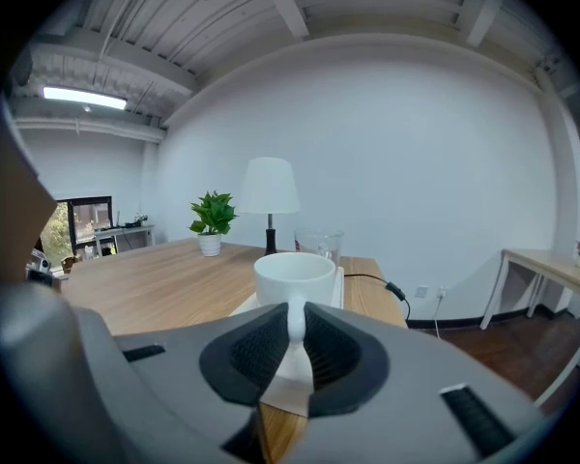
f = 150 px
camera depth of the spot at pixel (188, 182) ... 175.6 cm
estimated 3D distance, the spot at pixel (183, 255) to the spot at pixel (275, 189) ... 55.5 cm
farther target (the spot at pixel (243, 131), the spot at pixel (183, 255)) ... the spot at pixel (243, 131)
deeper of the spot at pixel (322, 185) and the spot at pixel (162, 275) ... the spot at pixel (322, 185)
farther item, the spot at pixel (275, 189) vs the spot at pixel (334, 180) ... the spot at pixel (334, 180)
